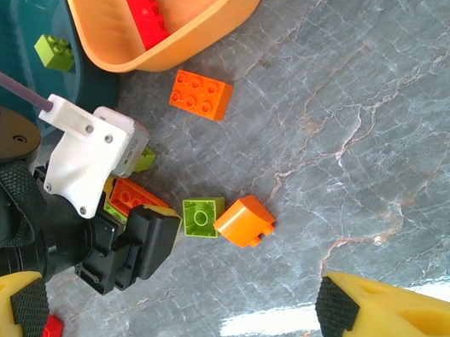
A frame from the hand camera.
1. To center the orange tub at x=237, y=2 on the gripper's axis, what sideways and vertical motion is required?
1. 1.5 inches to the left / 2.8 inches down
2. 1.5 inches to the right / 2.8 inches up
3. 1.5 inches to the right / 2.8 inches down
4. 1.5 inches to the left / 2.8 inches up
2
2. How far must the jaws travel forward to reach the level of the orange tub at x=237, y=2?
1. 7.3 inches
2. 12.2 inches
1
